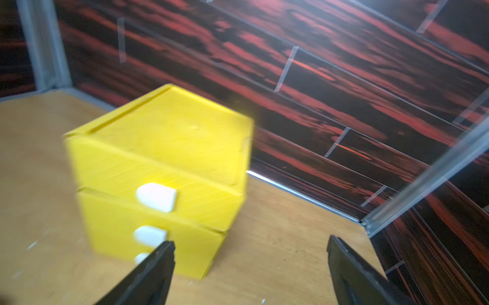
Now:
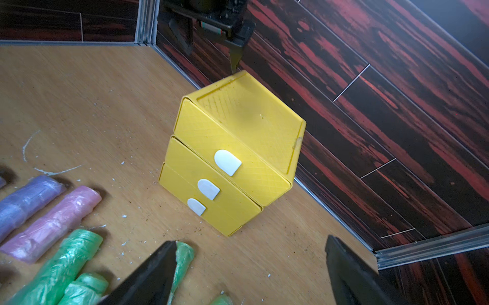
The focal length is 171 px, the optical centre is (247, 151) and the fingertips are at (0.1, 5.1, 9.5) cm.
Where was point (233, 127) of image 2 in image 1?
[152, 152]
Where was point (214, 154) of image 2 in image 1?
[137, 193]
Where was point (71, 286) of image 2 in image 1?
out of view
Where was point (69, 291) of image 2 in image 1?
out of view
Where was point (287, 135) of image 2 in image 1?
[232, 139]
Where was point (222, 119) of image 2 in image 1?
[135, 146]
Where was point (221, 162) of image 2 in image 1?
[150, 200]
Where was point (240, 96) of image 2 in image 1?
[165, 112]
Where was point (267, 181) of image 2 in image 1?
[215, 202]
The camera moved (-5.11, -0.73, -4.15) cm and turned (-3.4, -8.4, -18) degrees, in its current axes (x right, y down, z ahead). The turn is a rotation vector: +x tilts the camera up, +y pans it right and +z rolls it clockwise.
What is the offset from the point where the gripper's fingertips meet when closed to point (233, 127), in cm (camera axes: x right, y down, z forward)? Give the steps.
Match in image 1: (152, 152)
Lens distortion: small
Corrected for the turn = (152, 152) rotated by (3.4, 8.4, 18) degrees = (187, 118)
Parallax in x = 187 - 233 = -46 px
Pixels from centre = 187 - 247 = -60 px
Depth = (focal length * move right - pixels from centre * move ahead) / parallax = (171 * (-5.11) - (-60) * (-4.15)) / (-46) = (-873.81 - 249) / (-46) = -1122.81 / (-46) = 24.4 cm
Right of the camera ~ -2.0 cm
Down from the camera ~ -3.2 cm
Offset = (right, down, depth) - fingertips = (-2.0, -3.2, 24.4) - (0.1, 5.1, 9.5) = (-2.1, -8.3, 14.9) cm
Between the fingers? no
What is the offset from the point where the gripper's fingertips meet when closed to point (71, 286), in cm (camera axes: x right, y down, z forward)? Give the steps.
Match in image 1: out of view, so can't triangulate
Depth by eye ~ 21.1 cm
Right of the camera ~ -21.7 cm
Down from the camera ~ 15.6 cm
Offset = (right, down, depth) - fingertips = (-21.7, 15.6, 21.1) - (0.1, 5.1, 9.5) = (-21.8, 10.5, 11.6) cm
Between the fingers? no
